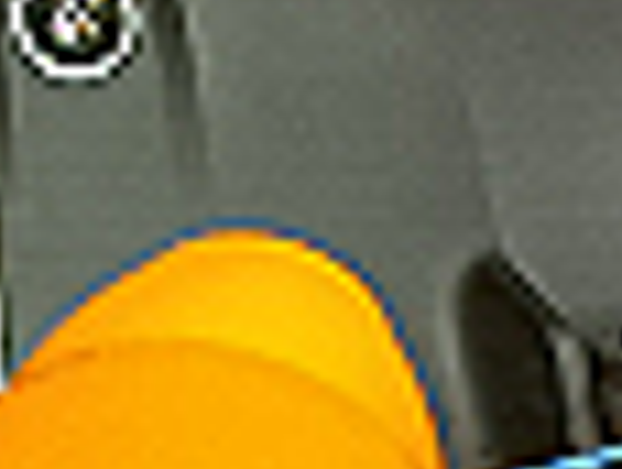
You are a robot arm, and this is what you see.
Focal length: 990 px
Could you estimate how far the spot at 5,136 is from the camera? Answer in a sentence.

The range from the camera to the spot at 5,136 is 42.7 centimeters.

Could you estimate how far the spot at 190,5 is from the camera? Answer in a sentence.

The range from the camera to the spot at 190,5 is 45.8 centimeters.

Could you estimate how far the spot at 354,190 is from the camera? Answer in a sentence.

The range from the camera to the spot at 354,190 is 45.4 centimeters.

Could you estimate how far the spot at 5,158 is from the camera? Answer in a sentence.

The range from the camera to the spot at 5,158 is 42.4 centimeters.

